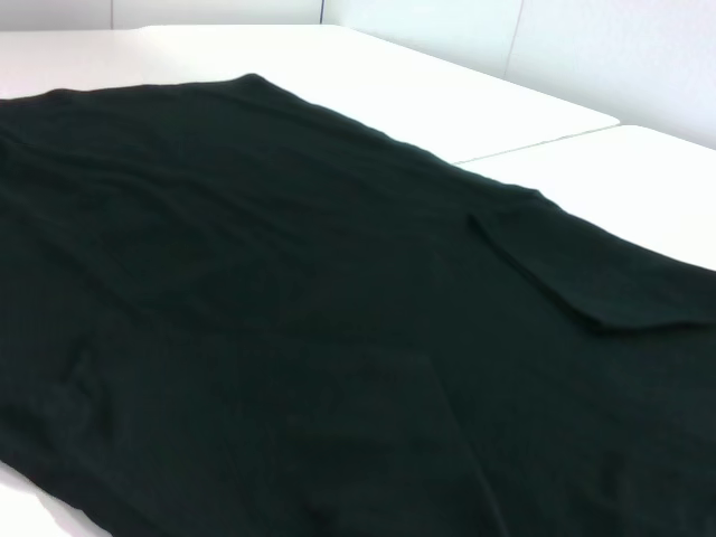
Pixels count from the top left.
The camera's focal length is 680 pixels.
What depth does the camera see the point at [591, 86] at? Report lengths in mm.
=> 983
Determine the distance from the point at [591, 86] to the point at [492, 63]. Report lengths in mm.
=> 167
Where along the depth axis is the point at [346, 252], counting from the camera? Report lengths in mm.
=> 469
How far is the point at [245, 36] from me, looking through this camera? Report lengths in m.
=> 1.050
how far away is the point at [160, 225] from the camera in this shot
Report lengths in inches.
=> 18.3
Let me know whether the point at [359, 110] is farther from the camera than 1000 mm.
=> No
